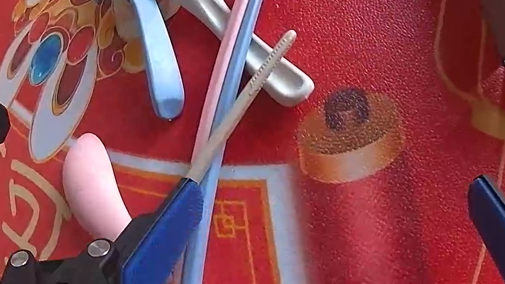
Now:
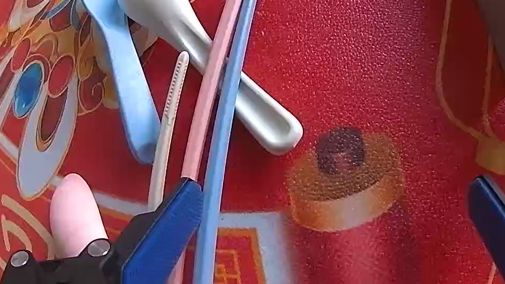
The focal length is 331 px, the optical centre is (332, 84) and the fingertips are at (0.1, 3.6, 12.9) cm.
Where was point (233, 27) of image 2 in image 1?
[247, 1]
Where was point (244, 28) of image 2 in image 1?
[257, 3]
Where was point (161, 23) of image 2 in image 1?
out of view
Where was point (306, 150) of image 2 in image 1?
[315, 107]
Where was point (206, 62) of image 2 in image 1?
[224, 30]
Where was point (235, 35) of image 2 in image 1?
[248, 9]
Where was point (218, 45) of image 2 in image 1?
[234, 17]
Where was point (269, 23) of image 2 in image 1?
out of view
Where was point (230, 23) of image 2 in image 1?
out of view
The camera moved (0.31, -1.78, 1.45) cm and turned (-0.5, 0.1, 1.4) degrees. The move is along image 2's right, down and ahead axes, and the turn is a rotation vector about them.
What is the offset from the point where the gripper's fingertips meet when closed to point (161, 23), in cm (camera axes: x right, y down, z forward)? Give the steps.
Match in image 1: out of view, so can't triangulate
Depth by eye ≈ 14.1 cm
Right of the camera ≈ -8.2 cm
Down from the camera ≈ -2.9 cm
Offset = (right, down, depth) - fingertips = (-8.2, -2.9, 14.1) - (0.1, 3.6, 12.9) = (-8.3, -6.5, 1.2) cm
Between the fingers? no
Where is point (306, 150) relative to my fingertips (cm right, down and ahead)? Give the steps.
Match in image 1: (315, 107)
Lens distortion: small
With the camera's turn undone = (315, 107) rotated by (0.5, -0.1, -1.4) degrees = (315, 105)
Parallax in y = 105 - 150 = -45 px
Pixels from centre = 105 - 84 = 21 px
Depth = (focal length · move down - pixels from centre · move ahead) / parallax = (331 · (-1.78) - 21 · 1.45) / (-45) = (-589.18 - 30.45) / (-45) = -619.63 / (-45) = 13.8 cm
Right of the camera = (x - centre x) · depth / focal length = (306 - 332) · 13.8 / 331 = -1.1 cm
Down from the camera = (y - centre y) · depth / focal length = (150 - 84) · 13.8 / 331 = 2.8 cm
Offset = (right, down, depth) - fingertips = (-1.1, 2.8, 13.8) - (0.1, 3.6, 12.9) = (-1.2, -0.8, 0.9) cm
Between the fingers? maybe
